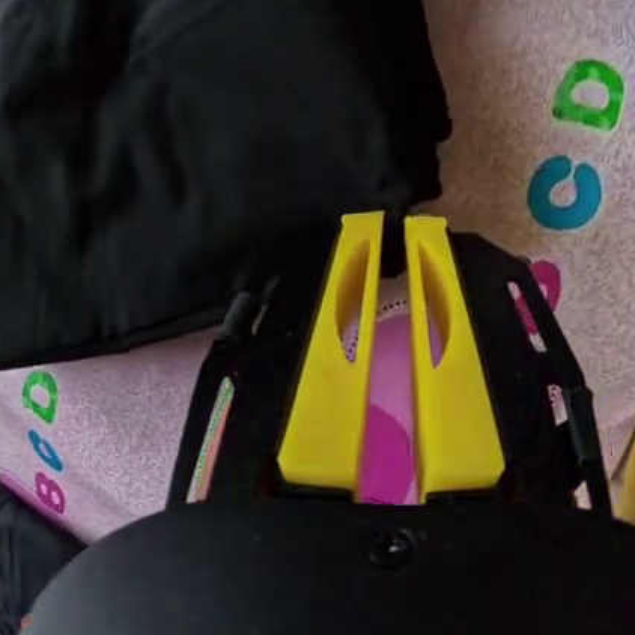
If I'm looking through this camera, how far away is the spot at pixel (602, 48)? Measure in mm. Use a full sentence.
Seen from the camera, the spot at pixel (602, 48) lies at a depth of 202 mm.
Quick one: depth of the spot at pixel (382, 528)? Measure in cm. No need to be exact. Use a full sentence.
The spot at pixel (382, 528) has a depth from the camera of 6 cm.
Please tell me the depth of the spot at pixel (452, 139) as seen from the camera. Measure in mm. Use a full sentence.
Looking through the camera, the spot at pixel (452, 139) is about 244 mm away.
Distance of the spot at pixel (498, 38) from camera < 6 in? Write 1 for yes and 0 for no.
0
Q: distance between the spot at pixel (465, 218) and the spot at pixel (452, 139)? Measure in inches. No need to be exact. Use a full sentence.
The actual distance between the spot at pixel (465, 218) and the spot at pixel (452, 139) is close to 2 in.
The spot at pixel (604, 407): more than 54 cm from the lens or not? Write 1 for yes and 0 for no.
0
